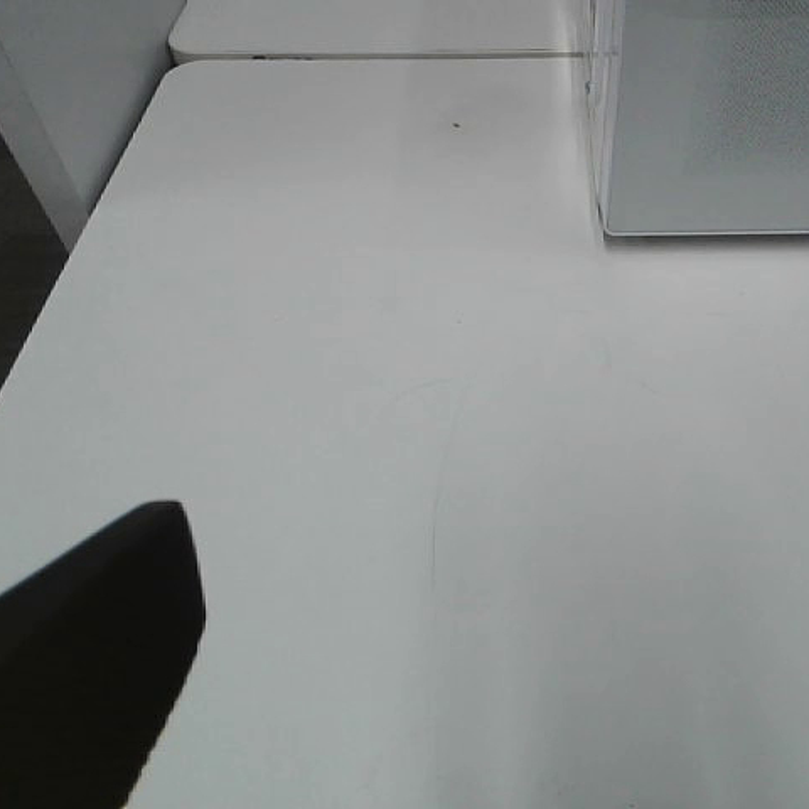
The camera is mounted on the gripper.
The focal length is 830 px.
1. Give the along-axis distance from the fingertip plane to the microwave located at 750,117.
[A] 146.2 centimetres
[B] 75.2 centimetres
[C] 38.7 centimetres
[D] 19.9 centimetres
[C] 38.7 centimetres
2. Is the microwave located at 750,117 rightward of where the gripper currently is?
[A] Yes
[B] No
[A] Yes
